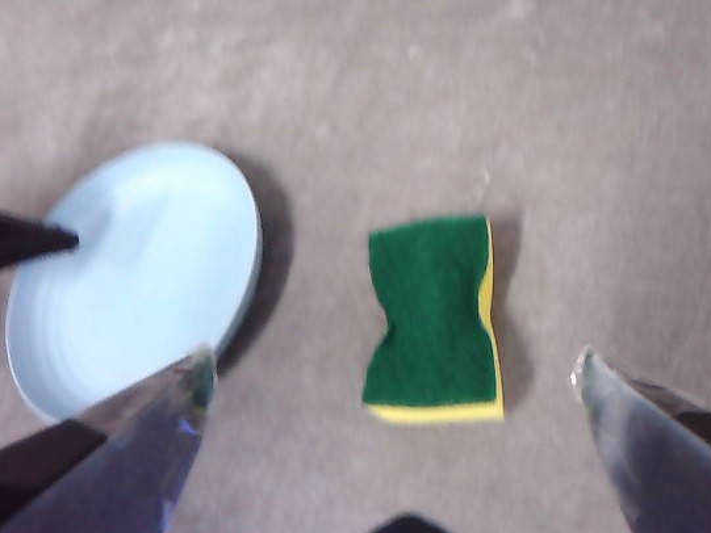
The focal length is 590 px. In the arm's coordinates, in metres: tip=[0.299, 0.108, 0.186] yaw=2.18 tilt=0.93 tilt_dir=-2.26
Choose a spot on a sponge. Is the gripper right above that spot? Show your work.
Sponge: at (434, 369)
Going straight down, the gripper lands at: (523, 478)
Gap right in the image ~ -0.032 m
Gap up in the image ~ 0.044 m
Image right, in the arm's axes = (cos(yaw), sin(yaw)) = (cos(2.18), sin(2.18)) = (-0.572, 0.820)
Image up, in the arm's axes = (-sin(yaw), cos(yaw)) = (-0.820, -0.572)
Move = gap right * image right + gap up * image up = -0.032 * (-0.572, 0.820) + 0.044 * (-0.820, -0.572) = (-0.018, -0.051) m
Goal = tip + move = (0.299, 0.108) + (-0.018, -0.051) = (0.281, 0.057) m
Distance to move = sqrt((-0.018)**2 + (-0.051)**2) = 0.054 m
Lined up (within 0.02 m)? 0.054 >= 0.02, so no
